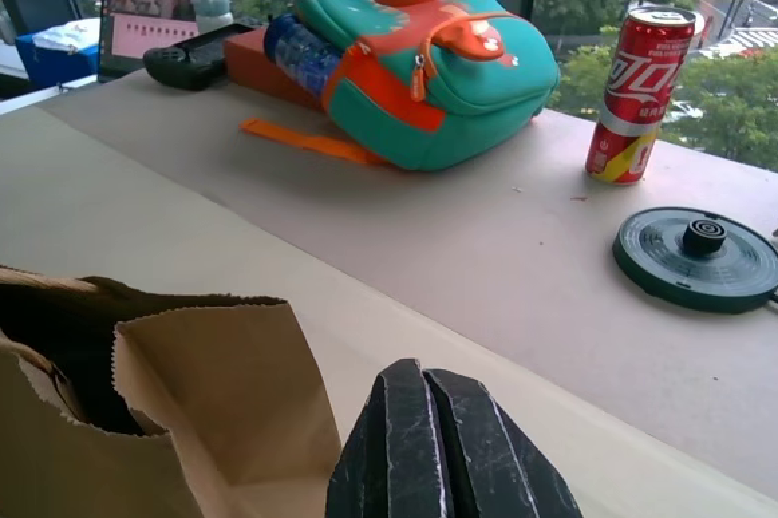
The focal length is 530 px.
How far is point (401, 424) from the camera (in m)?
0.071
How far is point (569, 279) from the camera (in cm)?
40.2
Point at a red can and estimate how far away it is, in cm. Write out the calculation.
Location: (658, 34)
Opposite edges: (608, 82), (668, 103)
Apparent size = √((668 - 608)² + (103 - 82)²) = 64 px
Actual size ≈ 5.2 cm
Depth = focal length · actual size / apparent size = 530 · 5.2 / 64 = 43.1 cm
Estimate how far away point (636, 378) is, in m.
0.331
